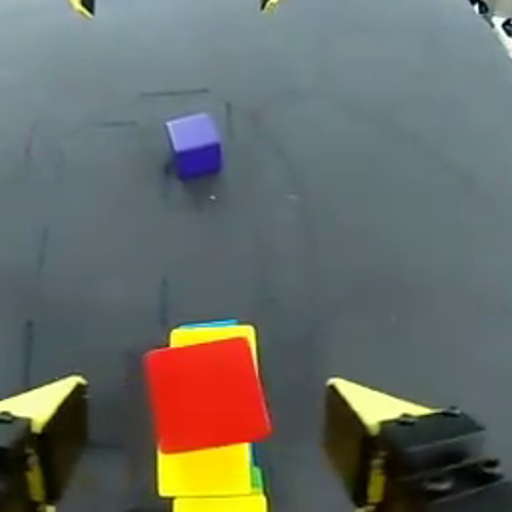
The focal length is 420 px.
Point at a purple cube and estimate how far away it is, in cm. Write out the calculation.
Pixel: (195, 135)
Opposite edges: (189, 115), (202, 175)
Size in pixels = sqrt((202 - 189)^2 + (175 - 115)^2) = 61 px
Real size: about 4.2 cm
Depth = focal length * real size / size in pixels = 420 * 4.2 / 61 = 28.9 cm
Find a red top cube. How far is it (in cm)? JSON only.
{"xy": [205, 387], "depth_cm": 11.3}
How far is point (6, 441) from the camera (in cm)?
6.2
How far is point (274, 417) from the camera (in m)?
0.21
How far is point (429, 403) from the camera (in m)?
0.20
